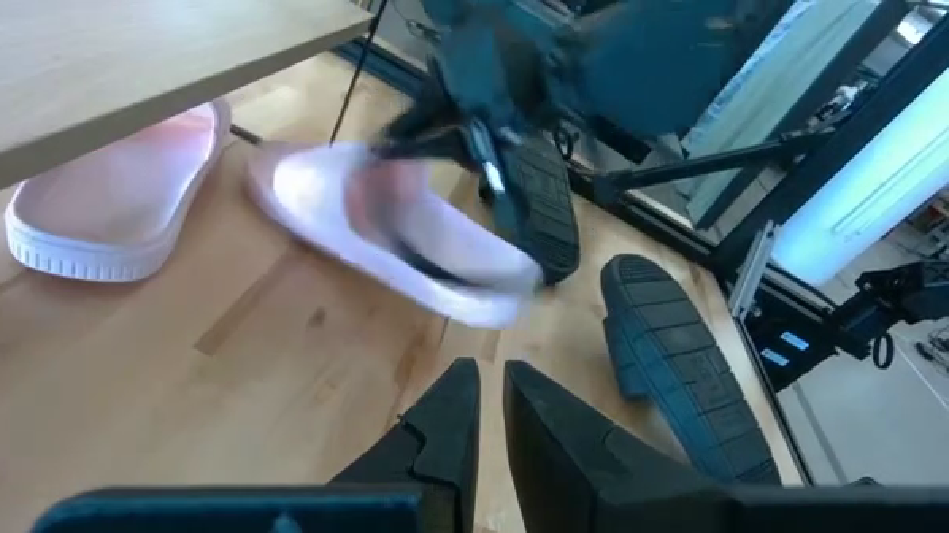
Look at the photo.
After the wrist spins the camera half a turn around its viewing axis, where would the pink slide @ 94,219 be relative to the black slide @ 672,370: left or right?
right
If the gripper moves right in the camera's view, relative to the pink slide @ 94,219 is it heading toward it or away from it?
away from it
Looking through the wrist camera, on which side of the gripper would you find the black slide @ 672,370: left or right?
right
